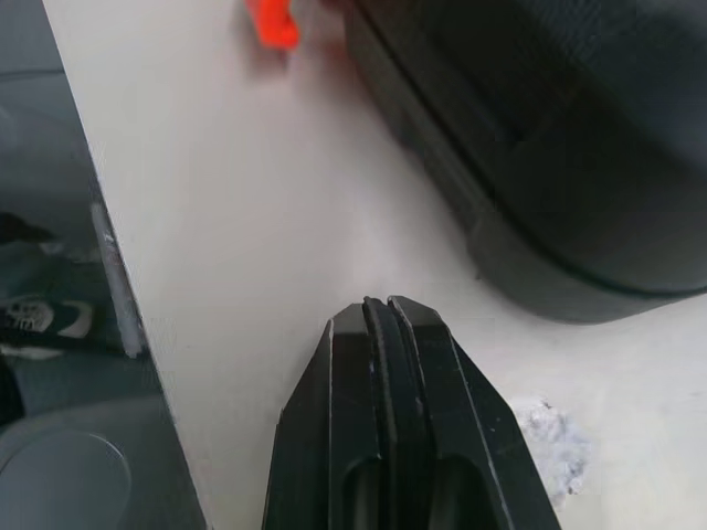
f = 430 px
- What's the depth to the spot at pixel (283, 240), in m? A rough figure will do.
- Around 0.12 meters
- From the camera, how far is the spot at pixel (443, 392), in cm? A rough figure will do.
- Around 6 centimeters
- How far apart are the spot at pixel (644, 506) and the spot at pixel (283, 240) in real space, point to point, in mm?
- Around 98 millimeters
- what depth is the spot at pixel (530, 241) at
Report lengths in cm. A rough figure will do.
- Around 8 centimeters
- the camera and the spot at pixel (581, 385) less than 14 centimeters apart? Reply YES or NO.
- YES
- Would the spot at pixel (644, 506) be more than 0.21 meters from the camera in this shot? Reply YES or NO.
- NO
